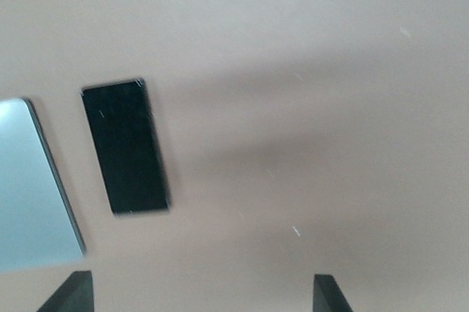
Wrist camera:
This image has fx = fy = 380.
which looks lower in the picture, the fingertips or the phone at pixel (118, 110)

The fingertips

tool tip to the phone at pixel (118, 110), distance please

Approximately 292 mm

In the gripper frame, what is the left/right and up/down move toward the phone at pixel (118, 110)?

Left by 112 mm; up by 70 mm

